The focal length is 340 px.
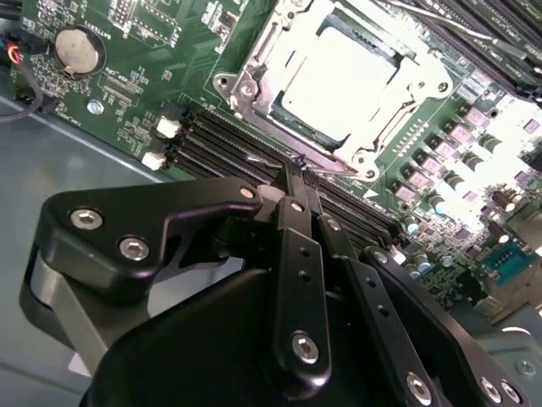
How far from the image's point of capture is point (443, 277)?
0.737 feet

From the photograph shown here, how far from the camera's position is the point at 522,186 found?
0.19m

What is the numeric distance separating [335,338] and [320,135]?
11.7 centimetres

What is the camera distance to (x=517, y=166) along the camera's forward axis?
0.603 feet

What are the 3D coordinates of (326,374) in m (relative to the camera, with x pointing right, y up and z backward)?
(0.011, -0.033, -0.063)

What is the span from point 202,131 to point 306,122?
5.4 cm

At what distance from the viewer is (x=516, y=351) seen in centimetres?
17.3

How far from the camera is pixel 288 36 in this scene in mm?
150

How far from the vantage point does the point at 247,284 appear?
85 mm

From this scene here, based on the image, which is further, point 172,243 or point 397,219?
point 397,219

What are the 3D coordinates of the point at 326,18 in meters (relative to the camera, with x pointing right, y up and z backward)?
(0.025, 0.081, -0.148)

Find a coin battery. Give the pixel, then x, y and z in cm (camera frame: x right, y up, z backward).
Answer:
[79, 50], at (-9.0, 7.1, -15.7)

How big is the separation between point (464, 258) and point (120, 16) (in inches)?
9.43

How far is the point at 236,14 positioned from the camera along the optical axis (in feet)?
0.50

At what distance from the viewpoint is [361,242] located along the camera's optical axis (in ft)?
0.69

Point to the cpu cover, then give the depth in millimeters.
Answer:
[246, 85], 163 millimeters

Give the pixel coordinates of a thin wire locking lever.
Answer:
[267, 160]

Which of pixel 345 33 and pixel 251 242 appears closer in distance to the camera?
pixel 251 242

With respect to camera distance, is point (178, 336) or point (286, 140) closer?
point (178, 336)

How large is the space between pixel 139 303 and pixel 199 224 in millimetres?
30
